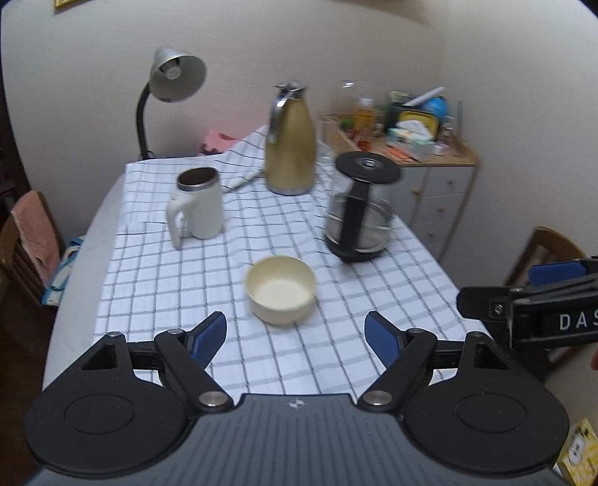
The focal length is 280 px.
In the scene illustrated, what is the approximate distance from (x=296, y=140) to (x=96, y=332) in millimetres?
583

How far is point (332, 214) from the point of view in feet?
1.709

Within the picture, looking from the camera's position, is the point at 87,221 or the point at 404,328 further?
the point at 87,221

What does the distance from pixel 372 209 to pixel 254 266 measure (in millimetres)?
218

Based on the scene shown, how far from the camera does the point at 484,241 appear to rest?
3.330 feet

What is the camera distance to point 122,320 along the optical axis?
40.3 cm

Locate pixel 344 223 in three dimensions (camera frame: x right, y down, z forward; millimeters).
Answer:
(74, -38, 421)

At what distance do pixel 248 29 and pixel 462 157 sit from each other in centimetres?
95.6

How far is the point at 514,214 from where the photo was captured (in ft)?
2.724

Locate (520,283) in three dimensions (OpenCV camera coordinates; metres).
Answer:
(0.844, 0.131, 0.796)

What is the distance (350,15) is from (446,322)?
1.033 meters

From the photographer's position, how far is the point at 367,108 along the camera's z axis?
80.4 cm

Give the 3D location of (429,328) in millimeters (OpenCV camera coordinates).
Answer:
(224, 134, 419)

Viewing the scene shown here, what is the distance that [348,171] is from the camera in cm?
44.0

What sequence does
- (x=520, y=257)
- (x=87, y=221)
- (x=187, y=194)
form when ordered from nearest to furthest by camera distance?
(x=187, y=194)
(x=520, y=257)
(x=87, y=221)

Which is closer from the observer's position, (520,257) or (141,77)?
(141,77)

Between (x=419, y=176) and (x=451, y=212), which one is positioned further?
(x=451, y=212)

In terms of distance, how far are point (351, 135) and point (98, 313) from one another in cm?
88.3

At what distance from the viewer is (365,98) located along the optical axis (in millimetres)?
791

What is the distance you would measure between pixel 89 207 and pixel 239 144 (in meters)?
0.698

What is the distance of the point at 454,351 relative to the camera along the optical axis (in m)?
0.085

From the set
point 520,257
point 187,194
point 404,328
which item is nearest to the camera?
point 404,328

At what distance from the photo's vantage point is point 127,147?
32.85 inches
